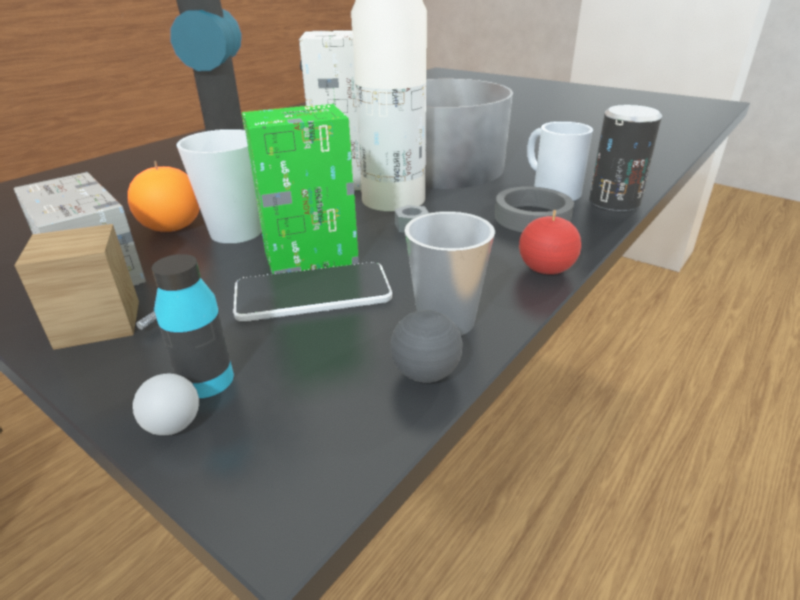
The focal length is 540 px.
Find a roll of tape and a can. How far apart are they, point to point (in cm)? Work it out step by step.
Roll of tape: at (530, 199), depth: about 72.0 cm
Can: at (624, 157), depth: about 66.1 cm
Offset in the image plane: about 10.9 cm
Depth offset = 72.0 - 66.1 = 5.9 cm
Distance = sqrt(offset in the image plane^2 + depth offset^2) = sqrt(10.9^2 + 5.9^2) = 12.4 cm
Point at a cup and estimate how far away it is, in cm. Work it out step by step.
Position in the image: (449, 269)
Edges: (410, 262), (483, 278)
Apparent span = sqrt((483 - 410)^2 + (278 - 262)^2) = 75 px
Real span: about 6.3 cm
Depth = focal length * real span / apparent span = 540 * 6.3 / 75 = 45.4 cm
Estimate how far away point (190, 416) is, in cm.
37.7
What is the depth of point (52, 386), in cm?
43.3
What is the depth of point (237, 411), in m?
0.406
